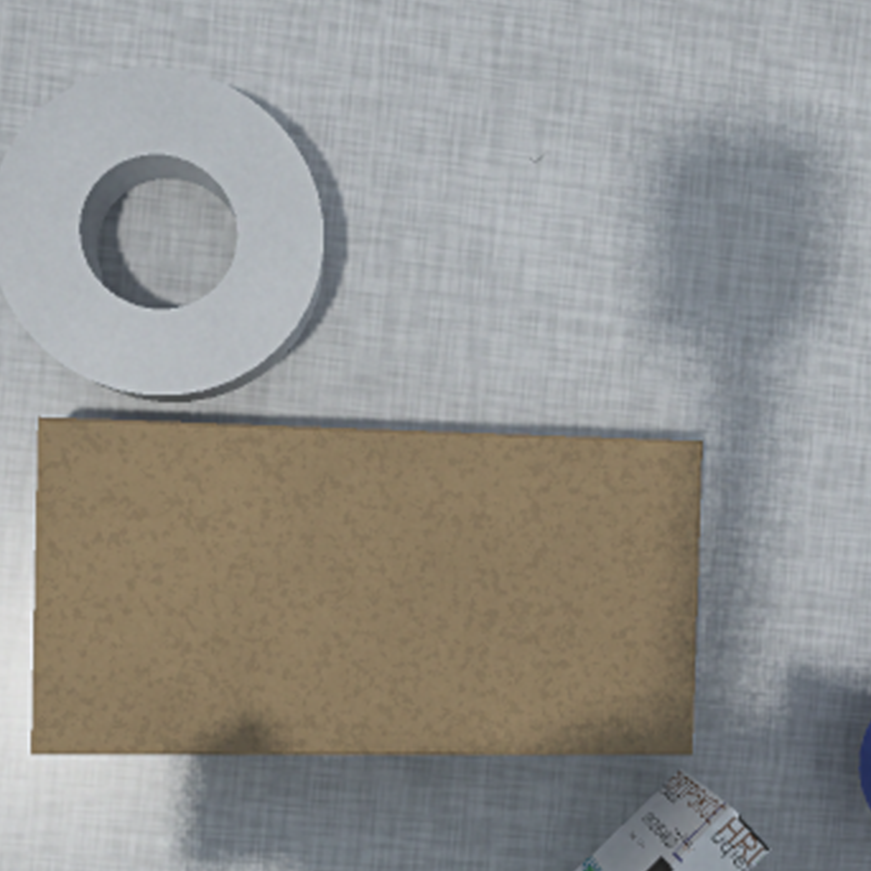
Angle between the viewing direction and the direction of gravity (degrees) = 6
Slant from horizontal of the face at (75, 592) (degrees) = 0
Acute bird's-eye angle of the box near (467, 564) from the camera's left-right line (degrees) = 2
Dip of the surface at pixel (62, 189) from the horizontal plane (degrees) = 0
